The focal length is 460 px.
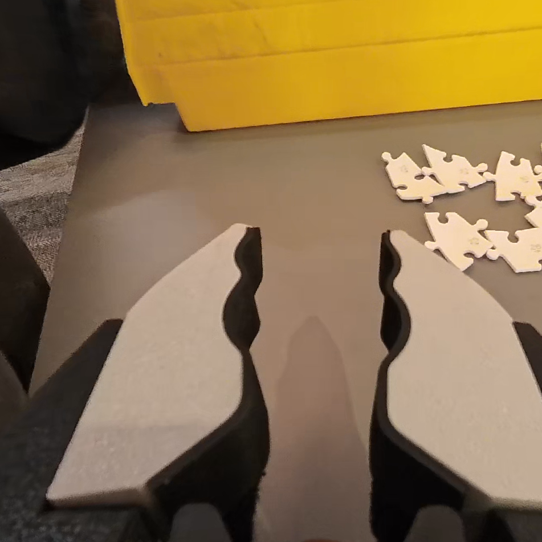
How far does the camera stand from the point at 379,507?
156 millimetres

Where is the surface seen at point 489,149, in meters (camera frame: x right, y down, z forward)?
(0.132, -0.072, 0.261)

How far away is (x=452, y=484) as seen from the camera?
0.061 meters

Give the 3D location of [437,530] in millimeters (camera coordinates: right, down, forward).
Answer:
(21, 33, 55)

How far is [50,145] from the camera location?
35.1 centimetres

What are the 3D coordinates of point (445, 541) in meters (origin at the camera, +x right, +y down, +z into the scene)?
(0.022, 0.033, 0.054)

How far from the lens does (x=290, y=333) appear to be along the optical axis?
0.207 meters

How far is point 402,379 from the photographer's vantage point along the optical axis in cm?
7.7

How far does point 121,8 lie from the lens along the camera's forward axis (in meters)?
0.247

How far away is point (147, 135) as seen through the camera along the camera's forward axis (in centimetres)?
32.4

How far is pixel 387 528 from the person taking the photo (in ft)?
0.498

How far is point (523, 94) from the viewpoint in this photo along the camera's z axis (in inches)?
10.93
